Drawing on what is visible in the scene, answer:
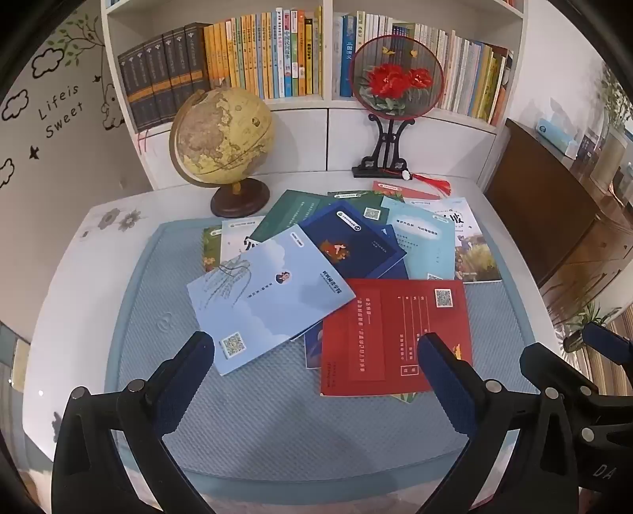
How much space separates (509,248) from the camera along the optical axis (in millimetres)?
436

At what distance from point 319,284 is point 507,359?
0.34 m

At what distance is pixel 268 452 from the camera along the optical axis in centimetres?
23.0

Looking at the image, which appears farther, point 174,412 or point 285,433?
point 285,433

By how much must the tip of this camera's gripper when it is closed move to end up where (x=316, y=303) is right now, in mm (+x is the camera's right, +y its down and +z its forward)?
(5, 21, 196)

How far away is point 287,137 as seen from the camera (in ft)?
1.69

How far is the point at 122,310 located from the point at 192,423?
0.822 ft

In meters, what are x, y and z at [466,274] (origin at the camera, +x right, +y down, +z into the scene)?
(0.277, 0.021, 0.376)

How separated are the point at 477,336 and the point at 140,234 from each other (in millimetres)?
721

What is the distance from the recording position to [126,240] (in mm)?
469

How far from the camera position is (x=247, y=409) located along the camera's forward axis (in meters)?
0.27

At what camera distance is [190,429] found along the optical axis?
0.24 metres

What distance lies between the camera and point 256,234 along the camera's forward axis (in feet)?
1.41

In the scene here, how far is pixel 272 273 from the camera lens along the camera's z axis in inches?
14.25

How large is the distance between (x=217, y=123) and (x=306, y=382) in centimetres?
39.8

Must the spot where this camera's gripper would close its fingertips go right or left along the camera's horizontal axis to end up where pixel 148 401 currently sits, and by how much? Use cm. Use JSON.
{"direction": "left", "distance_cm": 5.3}

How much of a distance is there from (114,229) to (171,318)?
396 mm

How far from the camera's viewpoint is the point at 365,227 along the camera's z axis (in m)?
0.41

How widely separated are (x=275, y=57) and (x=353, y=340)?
570 millimetres

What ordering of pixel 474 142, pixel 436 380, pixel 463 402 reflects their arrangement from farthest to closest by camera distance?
1. pixel 474 142
2. pixel 436 380
3. pixel 463 402

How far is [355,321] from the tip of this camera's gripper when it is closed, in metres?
0.20

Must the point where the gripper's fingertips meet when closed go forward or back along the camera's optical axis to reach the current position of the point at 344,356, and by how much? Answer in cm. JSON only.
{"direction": "forward", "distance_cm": 16.5}

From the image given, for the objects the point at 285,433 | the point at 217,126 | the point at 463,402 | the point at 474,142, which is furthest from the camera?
the point at 474,142

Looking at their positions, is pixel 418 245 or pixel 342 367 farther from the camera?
pixel 418 245

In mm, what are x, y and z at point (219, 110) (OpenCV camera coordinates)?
(-146, -239, 309)

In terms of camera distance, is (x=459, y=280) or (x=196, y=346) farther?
(x=459, y=280)

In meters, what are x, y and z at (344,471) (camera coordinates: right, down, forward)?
(0.039, 0.253, 0.213)
